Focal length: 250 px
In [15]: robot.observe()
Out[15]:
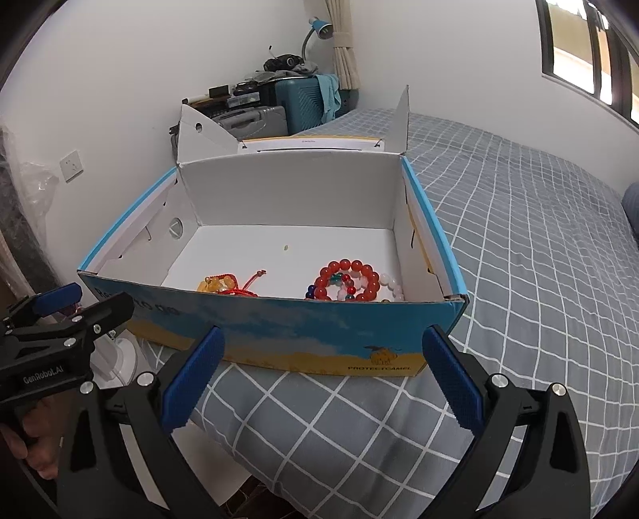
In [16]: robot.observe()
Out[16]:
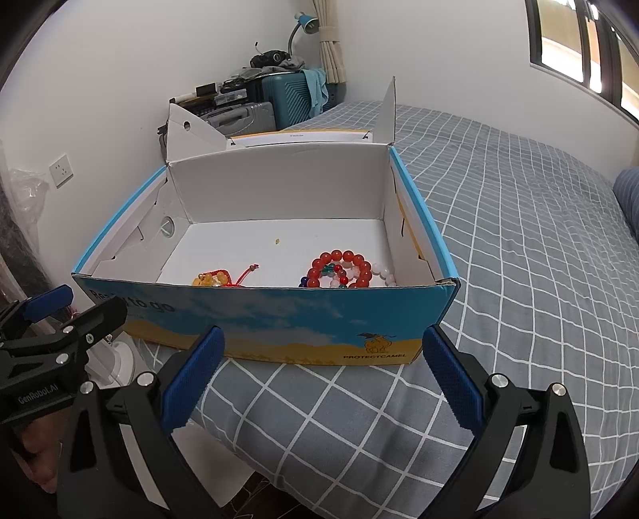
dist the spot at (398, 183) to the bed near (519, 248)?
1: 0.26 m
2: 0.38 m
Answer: 1
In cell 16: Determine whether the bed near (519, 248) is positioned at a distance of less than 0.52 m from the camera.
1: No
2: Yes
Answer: 2
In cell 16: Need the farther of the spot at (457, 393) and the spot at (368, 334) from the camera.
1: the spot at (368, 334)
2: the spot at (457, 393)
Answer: 1
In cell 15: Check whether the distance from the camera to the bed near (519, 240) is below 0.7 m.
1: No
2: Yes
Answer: 2
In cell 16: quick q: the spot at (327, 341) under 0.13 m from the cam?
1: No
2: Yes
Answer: 1
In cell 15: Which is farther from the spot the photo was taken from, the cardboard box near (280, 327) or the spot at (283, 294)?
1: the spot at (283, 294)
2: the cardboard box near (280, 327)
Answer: 1
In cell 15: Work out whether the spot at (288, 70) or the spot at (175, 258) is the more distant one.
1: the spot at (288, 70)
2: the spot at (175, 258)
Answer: 1
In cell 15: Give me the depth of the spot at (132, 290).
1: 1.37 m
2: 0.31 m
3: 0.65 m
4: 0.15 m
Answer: 4
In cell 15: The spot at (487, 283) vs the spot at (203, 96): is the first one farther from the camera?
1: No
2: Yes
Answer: 1
